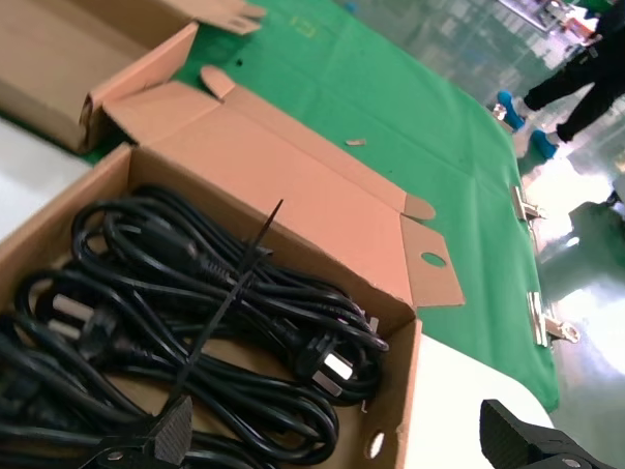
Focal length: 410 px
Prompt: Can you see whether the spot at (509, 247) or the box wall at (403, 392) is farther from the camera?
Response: the spot at (509, 247)

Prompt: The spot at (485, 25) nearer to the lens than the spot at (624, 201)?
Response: no

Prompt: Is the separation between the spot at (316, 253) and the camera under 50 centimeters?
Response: yes

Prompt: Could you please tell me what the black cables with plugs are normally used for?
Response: Supplying electrical power to devices

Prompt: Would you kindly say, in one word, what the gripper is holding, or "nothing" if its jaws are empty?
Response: Nothing

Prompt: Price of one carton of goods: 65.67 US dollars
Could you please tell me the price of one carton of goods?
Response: 65.67 US dollars

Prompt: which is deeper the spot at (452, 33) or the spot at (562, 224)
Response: the spot at (452, 33)

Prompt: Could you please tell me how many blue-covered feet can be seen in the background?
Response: Two feet

